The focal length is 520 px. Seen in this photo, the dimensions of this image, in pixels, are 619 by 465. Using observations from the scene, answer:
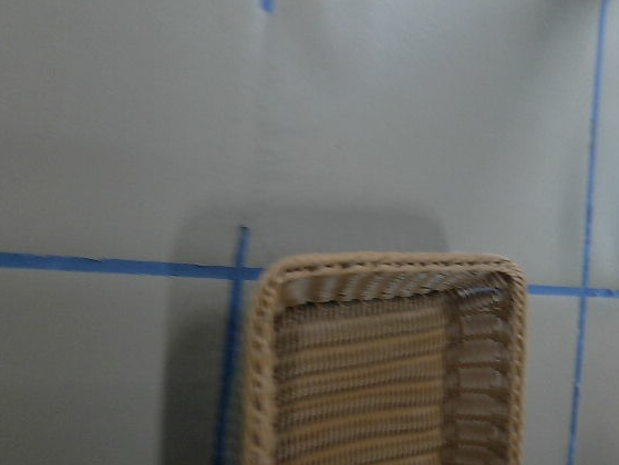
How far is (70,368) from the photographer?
1.115 ft

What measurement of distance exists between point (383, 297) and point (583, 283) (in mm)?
276

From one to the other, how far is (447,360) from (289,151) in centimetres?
23.4

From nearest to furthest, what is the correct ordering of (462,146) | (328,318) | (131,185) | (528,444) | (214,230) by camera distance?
(131,185) < (214,230) < (328,318) < (462,146) < (528,444)

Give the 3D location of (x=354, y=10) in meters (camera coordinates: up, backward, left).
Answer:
(0.189, -0.441, -0.039)

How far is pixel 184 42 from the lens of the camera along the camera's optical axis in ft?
1.241

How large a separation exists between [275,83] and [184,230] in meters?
0.137

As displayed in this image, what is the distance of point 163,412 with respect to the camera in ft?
1.184

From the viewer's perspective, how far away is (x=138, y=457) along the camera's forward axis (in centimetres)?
35.4

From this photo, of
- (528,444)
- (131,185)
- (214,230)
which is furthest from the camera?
(528,444)

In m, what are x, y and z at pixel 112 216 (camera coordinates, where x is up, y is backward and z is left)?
(0.011, -0.354, 0.135)

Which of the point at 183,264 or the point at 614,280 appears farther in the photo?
the point at 614,280

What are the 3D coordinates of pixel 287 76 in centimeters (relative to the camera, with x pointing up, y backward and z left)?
(12.4, -41.4, 1.8)

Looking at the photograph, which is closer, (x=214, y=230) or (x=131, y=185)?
(x=131, y=185)

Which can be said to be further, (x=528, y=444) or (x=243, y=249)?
(x=528, y=444)

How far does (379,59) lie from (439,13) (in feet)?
0.276

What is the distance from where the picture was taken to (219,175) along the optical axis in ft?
1.269

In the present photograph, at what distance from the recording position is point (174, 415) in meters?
0.364

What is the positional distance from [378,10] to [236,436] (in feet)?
1.217

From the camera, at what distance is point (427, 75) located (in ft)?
1.556

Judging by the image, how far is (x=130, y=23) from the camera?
362mm

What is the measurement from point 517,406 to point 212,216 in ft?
0.968

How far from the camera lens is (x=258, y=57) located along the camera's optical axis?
403 mm
